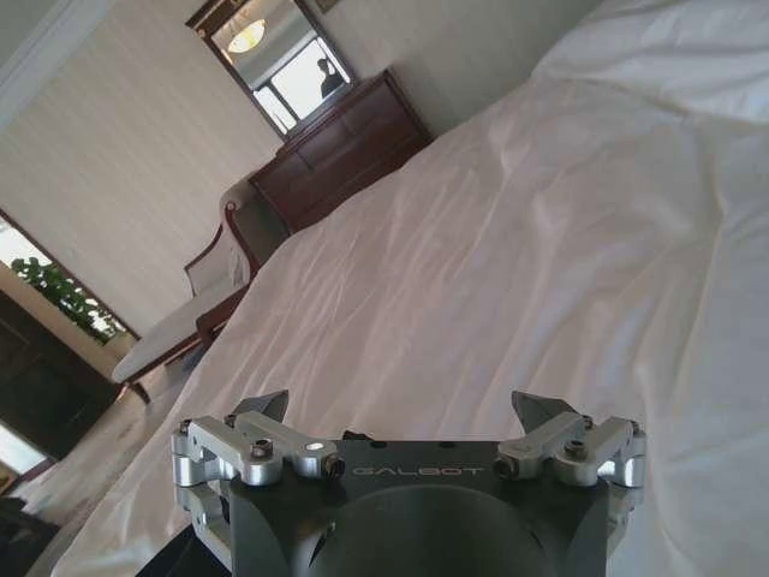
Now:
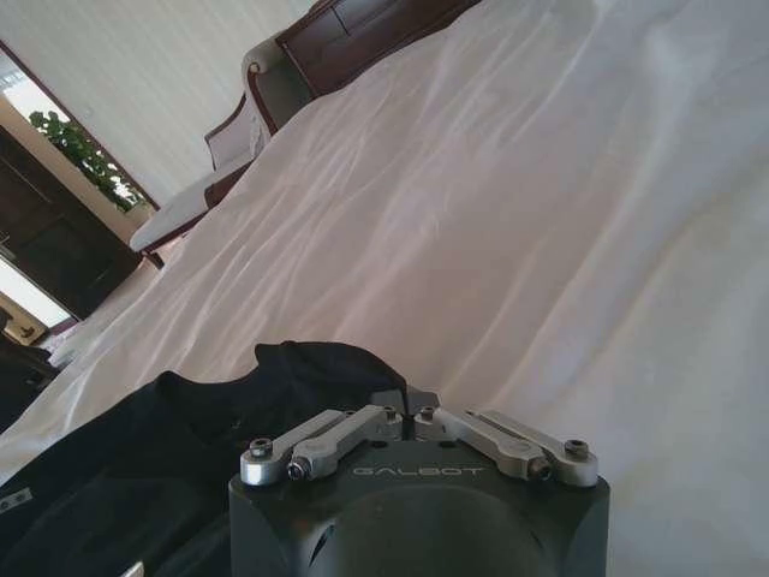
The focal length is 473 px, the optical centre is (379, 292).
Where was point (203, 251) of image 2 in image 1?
[217, 378]
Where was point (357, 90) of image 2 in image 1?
[330, 229]
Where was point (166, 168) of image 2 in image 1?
[146, 300]
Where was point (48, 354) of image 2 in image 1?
[22, 502]
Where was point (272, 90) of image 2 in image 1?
[247, 224]
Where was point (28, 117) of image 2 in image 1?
[9, 264]
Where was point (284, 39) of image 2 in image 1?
[255, 179]
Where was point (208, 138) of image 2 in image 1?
[187, 268]
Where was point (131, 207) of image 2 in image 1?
[109, 339]
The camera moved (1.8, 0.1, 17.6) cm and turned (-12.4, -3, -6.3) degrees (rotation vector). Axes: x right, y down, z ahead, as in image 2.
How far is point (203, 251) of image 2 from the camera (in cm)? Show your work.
Same point in image 1: (217, 378)
Lens distortion: small
Corrected for the turn = (217, 378) rotated by (12.4, 3, 6.3) degrees = (243, 258)
Shift in x = 243 - 203 = 40 px
Pixels from centre = 243 - 379 = -136 px
Depth = (focal length × move right - pixels from centre × move ahead) / shift = (473 × 1.8 - (-136) × 17.6) / 40 = (851.4 - (-2393.6)) / 40 = 3245 / 40 = 81.1 cm
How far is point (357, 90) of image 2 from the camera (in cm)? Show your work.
Same point in image 1: (330, 229)
Lens distortion: small
Corrected for the turn = (330, 229) rotated by (12.4, 3, 6.3) degrees = (366, 117)
Shift in y = 117 - 90 = 27 px
Pixels from centre = 117 - 292 = -175 px
Depth = (focal length × move down - pixels from centre × move ahead) / shift = (473 × 0.1 - (-175) × 17.6) / 27 = (47.3 - (-3080)) / 27 = 3127.3 / 27 = 115.8 cm
